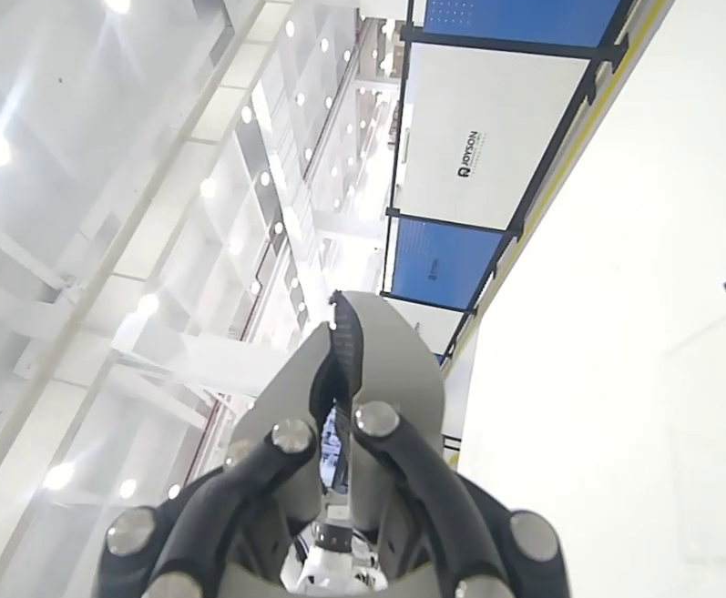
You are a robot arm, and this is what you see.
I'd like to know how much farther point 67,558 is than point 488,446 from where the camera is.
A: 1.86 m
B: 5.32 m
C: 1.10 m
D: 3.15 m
B
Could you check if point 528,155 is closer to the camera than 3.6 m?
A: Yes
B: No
A
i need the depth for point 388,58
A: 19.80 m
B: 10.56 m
B
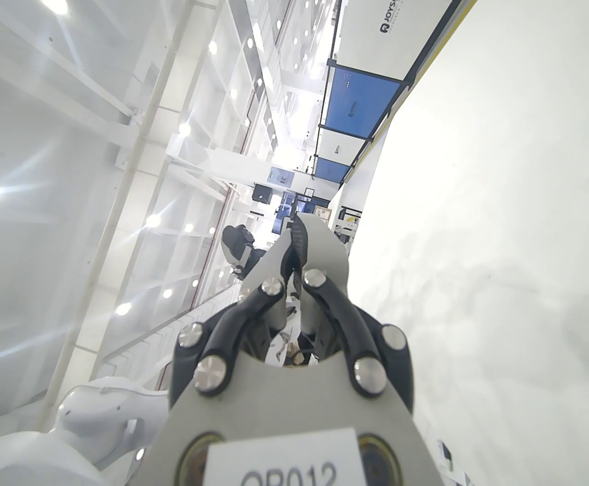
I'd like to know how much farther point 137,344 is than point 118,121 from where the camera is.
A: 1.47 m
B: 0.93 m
A
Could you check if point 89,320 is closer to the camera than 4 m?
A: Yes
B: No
B
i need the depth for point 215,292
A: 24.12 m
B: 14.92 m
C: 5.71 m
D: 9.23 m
D
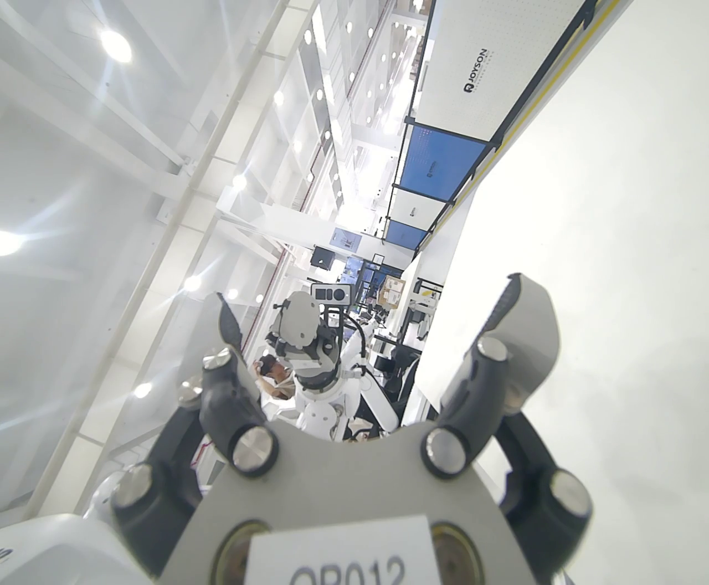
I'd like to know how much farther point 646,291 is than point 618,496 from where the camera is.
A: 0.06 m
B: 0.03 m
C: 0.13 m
B
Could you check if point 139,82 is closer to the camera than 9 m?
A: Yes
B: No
A
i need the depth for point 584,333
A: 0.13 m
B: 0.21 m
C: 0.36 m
B
